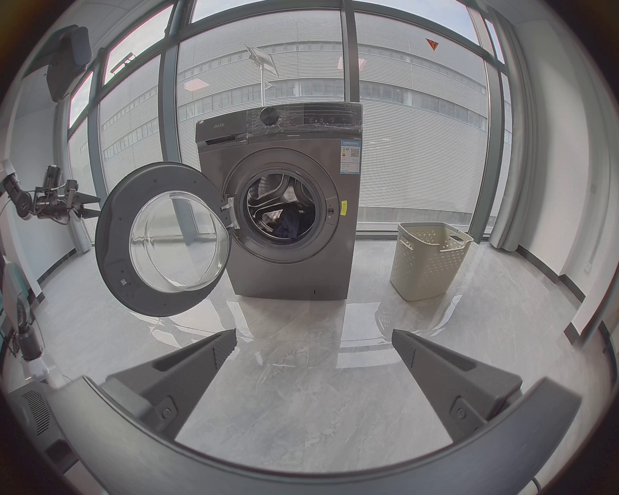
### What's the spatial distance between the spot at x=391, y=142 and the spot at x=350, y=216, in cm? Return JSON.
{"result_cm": 95.6}

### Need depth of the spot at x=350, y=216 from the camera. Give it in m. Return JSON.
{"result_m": 0.598}

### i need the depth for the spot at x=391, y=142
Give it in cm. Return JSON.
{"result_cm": 107.2}

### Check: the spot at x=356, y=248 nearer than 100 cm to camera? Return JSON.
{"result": false}

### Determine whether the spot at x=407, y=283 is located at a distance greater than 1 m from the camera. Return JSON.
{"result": false}

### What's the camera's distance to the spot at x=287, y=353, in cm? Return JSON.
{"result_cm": 58.3}

